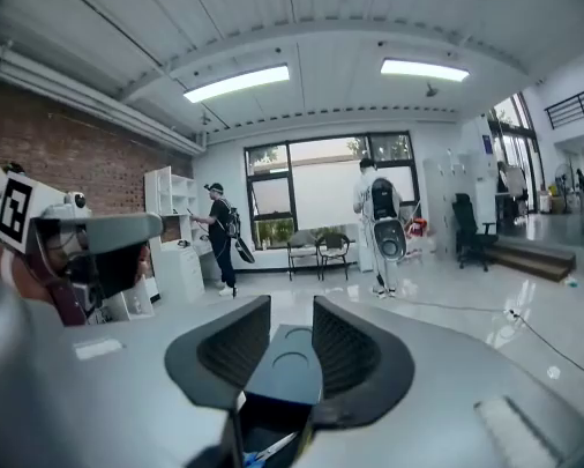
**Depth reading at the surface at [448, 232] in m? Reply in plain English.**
Estimated at 2.34 metres.

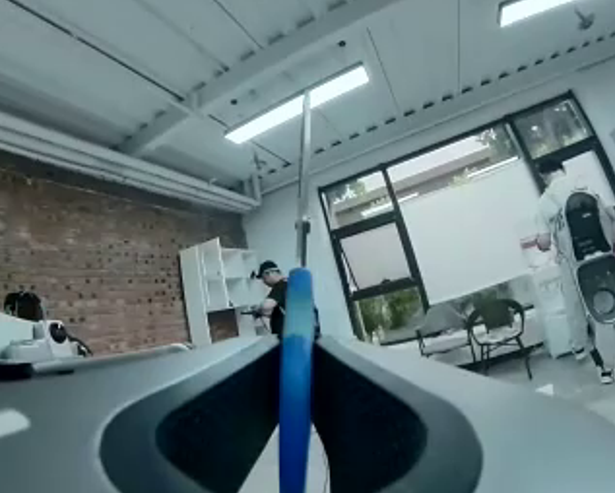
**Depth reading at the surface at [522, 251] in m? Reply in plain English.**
Estimated at 2.42 metres.

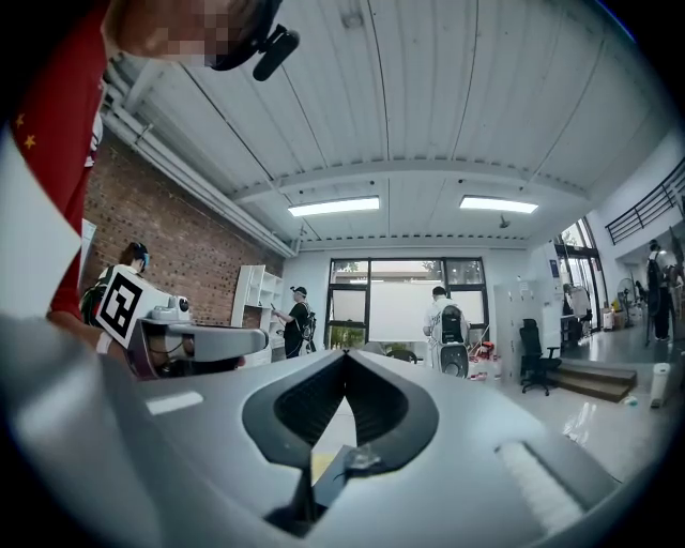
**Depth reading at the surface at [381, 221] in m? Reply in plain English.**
Estimated at 2.76 metres.

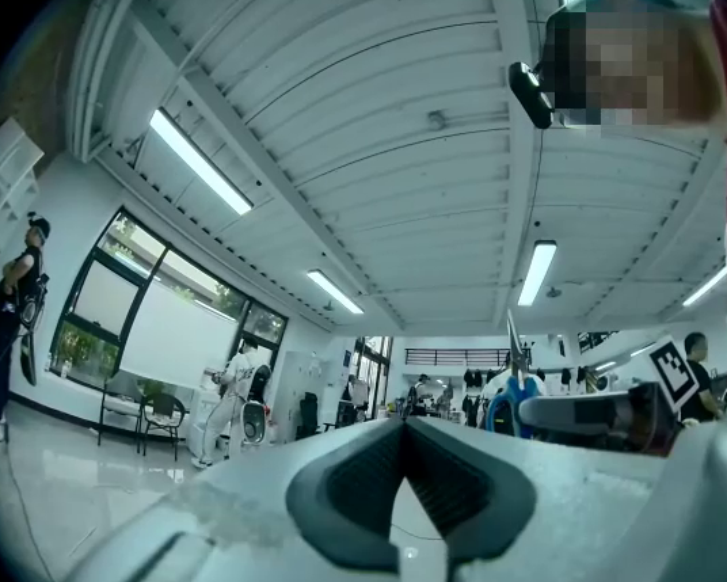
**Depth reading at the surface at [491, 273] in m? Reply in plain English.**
Estimated at 2.30 metres.

